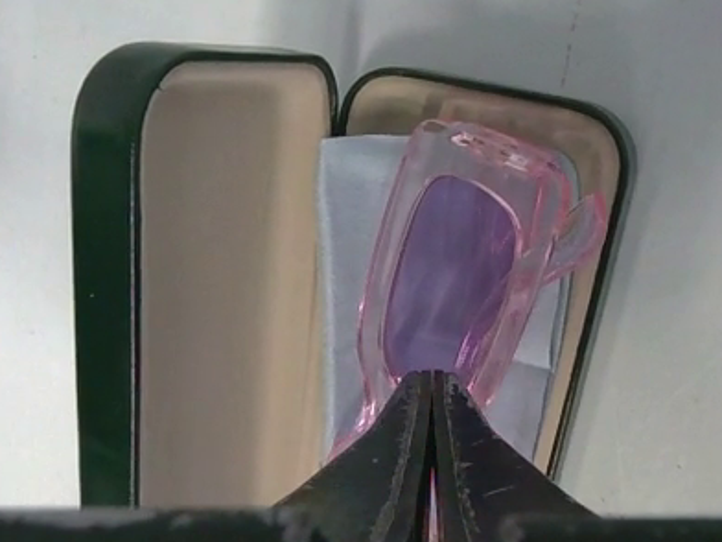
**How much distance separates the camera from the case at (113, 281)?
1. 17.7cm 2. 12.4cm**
2

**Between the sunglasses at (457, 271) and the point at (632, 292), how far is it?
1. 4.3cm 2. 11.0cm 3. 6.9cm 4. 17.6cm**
1

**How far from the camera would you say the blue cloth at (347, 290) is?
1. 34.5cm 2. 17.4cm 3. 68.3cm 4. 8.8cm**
2

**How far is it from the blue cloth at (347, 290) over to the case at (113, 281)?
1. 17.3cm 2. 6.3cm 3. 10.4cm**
2

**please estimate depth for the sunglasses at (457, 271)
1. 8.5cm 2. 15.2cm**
2

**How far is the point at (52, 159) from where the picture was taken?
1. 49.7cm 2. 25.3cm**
2

